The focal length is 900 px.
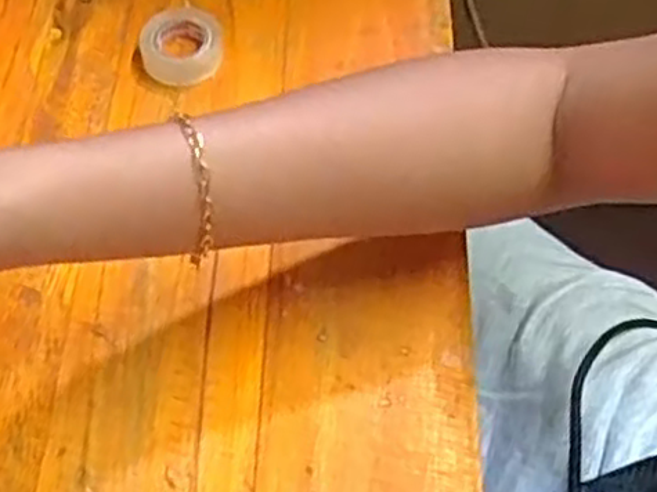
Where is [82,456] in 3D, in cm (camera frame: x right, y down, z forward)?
(-10.0, 8.5, 35.7)

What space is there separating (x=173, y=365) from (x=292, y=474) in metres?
0.068

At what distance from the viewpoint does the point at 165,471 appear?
356 millimetres

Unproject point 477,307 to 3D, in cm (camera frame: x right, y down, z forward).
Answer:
(9.9, 4.1, 62.4)

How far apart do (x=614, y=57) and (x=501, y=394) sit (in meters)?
0.313

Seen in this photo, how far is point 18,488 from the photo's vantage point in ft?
1.146

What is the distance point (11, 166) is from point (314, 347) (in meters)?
0.165

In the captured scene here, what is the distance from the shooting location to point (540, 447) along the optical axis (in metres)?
0.572

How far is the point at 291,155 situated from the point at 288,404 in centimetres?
11.4

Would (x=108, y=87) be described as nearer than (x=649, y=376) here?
Yes

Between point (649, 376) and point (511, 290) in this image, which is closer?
point (649, 376)

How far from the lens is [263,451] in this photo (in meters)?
0.362

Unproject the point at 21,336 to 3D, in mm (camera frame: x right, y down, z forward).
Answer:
(-133, 40, 379)

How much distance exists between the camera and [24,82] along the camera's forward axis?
17.76 inches

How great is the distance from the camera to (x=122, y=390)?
14.63 inches

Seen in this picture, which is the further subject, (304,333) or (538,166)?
(304,333)

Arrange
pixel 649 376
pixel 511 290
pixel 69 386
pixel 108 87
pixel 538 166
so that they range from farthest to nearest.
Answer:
pixel 511 290, pixel 649 376, pixel 108 87, pixel 69 386, pixel 538 166

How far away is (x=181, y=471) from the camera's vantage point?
356mm

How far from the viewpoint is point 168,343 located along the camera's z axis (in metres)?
0.382

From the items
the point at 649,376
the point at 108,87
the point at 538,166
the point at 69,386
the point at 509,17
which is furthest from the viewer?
the point at 509,17

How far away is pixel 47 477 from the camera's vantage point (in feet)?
1.154

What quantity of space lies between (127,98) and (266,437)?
190 mm
